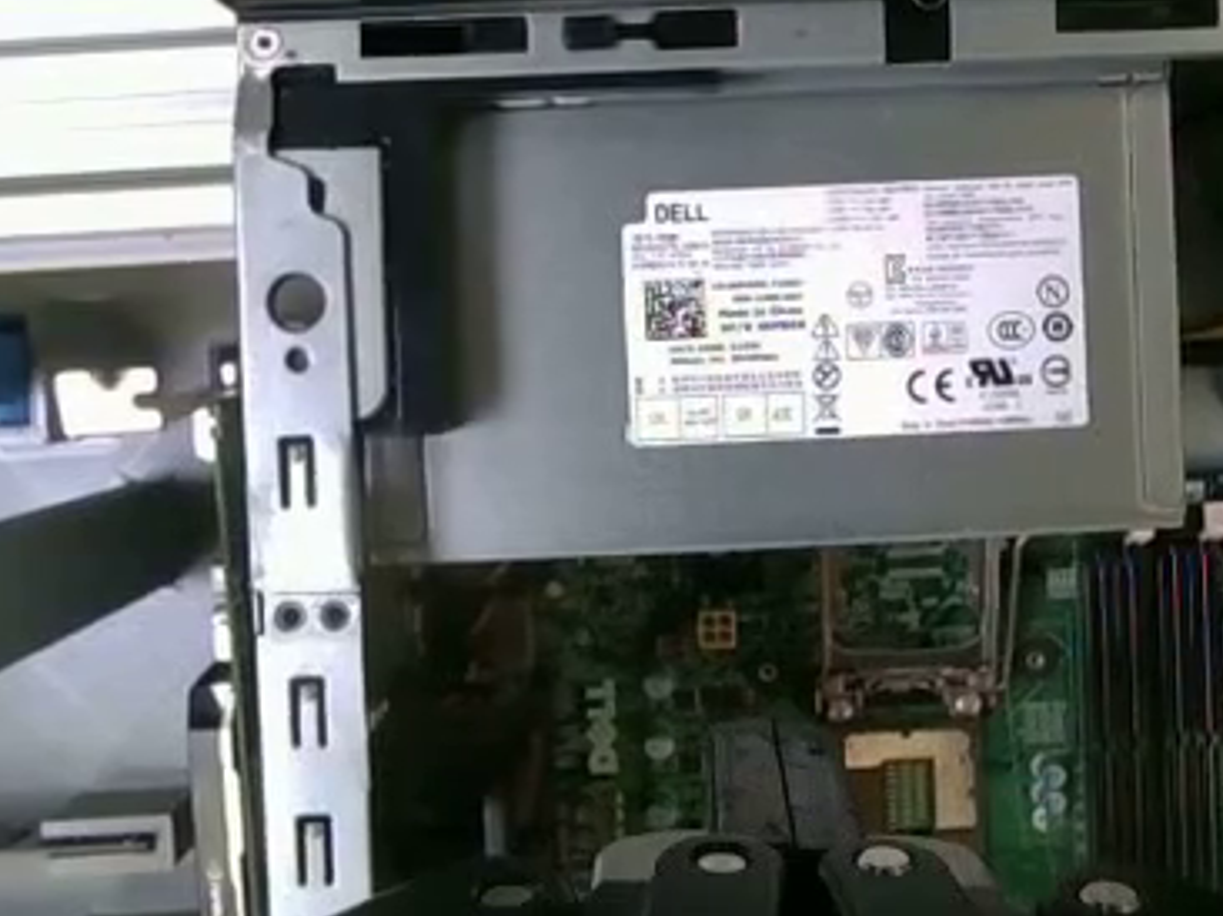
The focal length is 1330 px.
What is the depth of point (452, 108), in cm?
21.7
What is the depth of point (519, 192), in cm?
22.2
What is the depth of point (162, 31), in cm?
37.6
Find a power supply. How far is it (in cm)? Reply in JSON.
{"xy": [783, 346], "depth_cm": 22.3}
